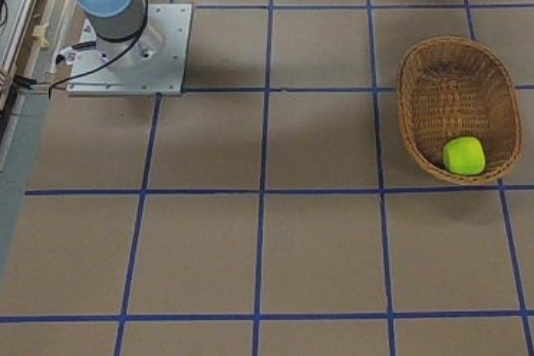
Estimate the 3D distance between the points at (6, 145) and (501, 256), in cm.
186.5
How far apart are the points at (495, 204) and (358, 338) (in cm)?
37.6
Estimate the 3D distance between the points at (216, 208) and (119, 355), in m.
0.302
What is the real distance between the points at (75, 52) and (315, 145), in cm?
60.3
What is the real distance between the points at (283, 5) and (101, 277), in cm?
73.5
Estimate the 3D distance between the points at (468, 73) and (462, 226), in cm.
34.8
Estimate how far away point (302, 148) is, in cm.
111.3
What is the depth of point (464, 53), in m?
1.168
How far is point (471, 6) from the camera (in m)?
1.303
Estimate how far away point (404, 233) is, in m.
1.021
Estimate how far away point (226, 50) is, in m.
1.240
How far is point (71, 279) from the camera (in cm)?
98.0
